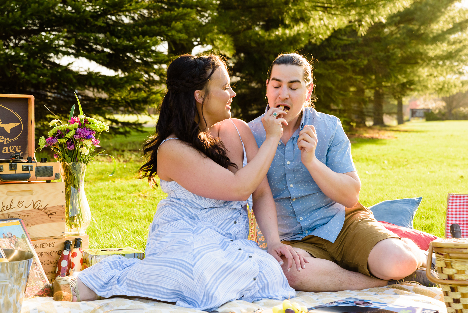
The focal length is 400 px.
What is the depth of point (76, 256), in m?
2.621
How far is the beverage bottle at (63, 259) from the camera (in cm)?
255.3
